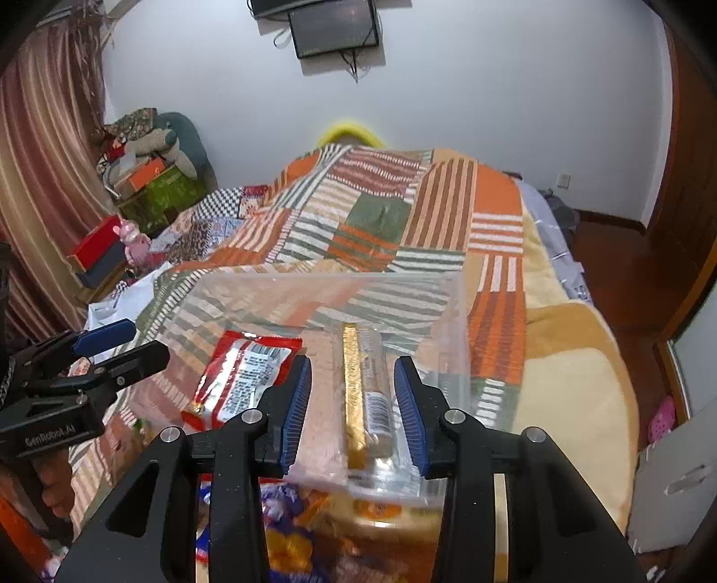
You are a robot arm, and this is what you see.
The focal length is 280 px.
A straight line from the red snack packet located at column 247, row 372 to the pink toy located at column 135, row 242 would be 99.5 cm long.
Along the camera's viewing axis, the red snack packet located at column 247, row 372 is 22.3 cm out.
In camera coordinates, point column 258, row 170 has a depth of 148.2 cm.
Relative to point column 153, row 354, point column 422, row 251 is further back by 34.8 cm.
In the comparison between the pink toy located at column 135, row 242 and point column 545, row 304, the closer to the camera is point column 545, row 304.
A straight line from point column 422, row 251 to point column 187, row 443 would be 46.4 cm long.
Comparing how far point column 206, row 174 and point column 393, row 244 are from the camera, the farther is point column 206, row 174.
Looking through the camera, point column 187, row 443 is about 6.3 cm away.
